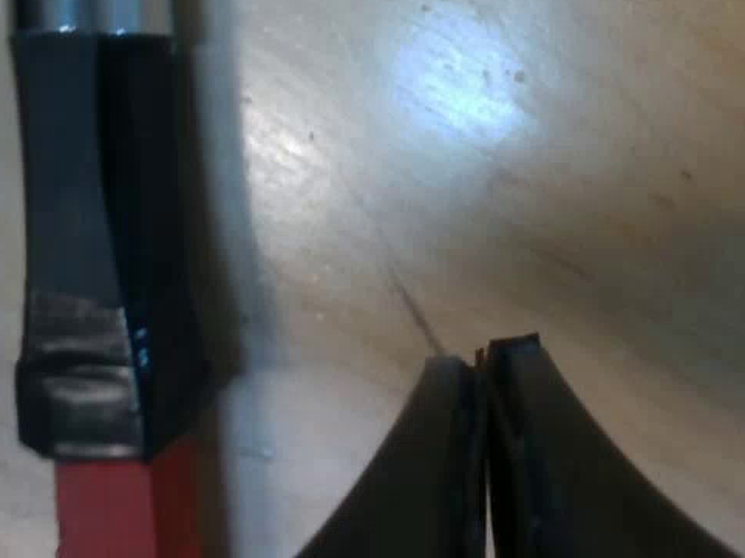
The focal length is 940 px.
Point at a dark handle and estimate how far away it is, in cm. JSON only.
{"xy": [112, 368], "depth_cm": 15.9}
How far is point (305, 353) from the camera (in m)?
0.180
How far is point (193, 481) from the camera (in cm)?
17.7
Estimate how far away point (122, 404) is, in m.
0.159
